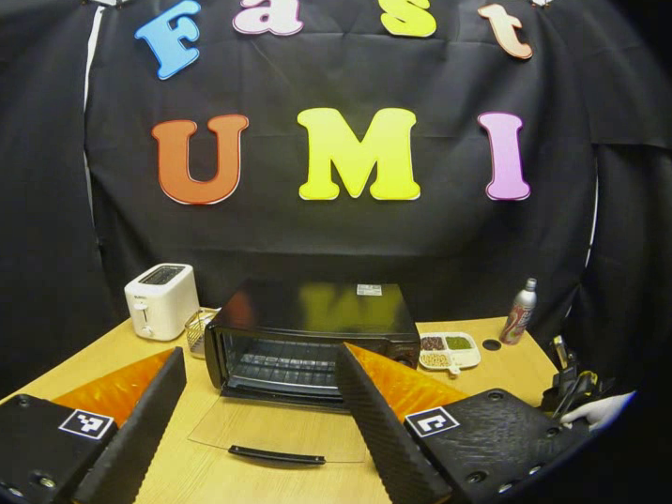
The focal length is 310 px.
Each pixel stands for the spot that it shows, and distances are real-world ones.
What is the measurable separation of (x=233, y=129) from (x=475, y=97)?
0.740 metres

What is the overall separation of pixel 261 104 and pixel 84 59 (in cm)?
66.3

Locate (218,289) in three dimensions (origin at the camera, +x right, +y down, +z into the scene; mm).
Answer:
(-345, 133, 839)

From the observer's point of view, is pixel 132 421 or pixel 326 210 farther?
pixel 326 210

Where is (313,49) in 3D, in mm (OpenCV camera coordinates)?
(-25, -654, 678)

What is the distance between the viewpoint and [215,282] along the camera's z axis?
83.4 centimetres

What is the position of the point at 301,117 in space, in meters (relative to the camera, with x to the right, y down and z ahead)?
(-0.079, -0.415, 0.742)

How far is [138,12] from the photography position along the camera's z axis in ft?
1.781

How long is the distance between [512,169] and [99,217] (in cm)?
131.0

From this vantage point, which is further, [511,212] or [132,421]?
[511,212]

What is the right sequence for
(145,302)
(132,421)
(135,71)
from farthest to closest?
1. (135,71)
2. (145,302)
3. (132,421)

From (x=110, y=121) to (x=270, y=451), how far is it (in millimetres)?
1078

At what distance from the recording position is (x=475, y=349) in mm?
602

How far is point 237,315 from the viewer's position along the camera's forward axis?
17.54 inches

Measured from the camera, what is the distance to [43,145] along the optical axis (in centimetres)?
48.1

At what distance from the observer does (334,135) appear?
76.4 centimetres

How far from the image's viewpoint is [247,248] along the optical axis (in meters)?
0.818

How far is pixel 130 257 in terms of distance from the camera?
80.1 centimetres

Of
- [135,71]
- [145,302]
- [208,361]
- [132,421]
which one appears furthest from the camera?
[135,71]

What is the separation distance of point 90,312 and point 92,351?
34.2 cm

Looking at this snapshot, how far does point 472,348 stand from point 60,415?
0.710 m

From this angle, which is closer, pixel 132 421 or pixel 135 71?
pixel 132 421

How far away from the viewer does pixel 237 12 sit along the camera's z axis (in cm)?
61.0
